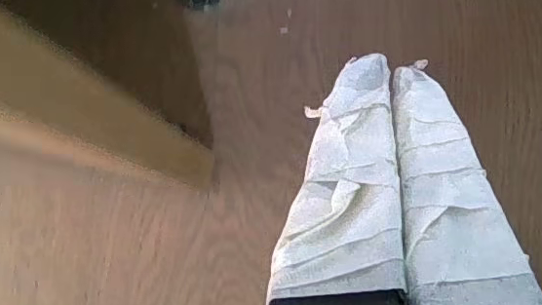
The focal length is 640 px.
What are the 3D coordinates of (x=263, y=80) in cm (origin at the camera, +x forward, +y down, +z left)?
(72.2, -8.3, 0.7)

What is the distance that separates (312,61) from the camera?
2.360 feet

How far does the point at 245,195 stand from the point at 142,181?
115 millimetres

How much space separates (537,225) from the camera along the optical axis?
0.66m

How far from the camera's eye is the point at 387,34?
713 millimetres

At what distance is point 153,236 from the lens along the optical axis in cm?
70.5

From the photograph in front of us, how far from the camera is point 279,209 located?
69.3cm

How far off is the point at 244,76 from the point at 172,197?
0.514ft

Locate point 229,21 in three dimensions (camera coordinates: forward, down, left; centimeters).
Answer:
(73.8, -15.3, 4.7)

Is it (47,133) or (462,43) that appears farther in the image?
(462,43)

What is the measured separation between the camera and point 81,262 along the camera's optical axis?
0.71 metres

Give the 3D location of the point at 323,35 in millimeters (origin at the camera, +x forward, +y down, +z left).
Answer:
(723, -136, -61)

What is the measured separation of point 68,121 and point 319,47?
0.41m

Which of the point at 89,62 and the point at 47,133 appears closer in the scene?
the point at 47,133

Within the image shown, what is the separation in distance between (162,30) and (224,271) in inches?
11.22

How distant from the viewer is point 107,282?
0.70m

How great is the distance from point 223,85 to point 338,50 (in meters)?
0.14

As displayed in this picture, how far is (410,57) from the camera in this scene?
706 mm

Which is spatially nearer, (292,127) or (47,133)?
(47,133)

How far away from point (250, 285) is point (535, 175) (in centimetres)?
32.9

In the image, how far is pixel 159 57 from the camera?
2.428 ft
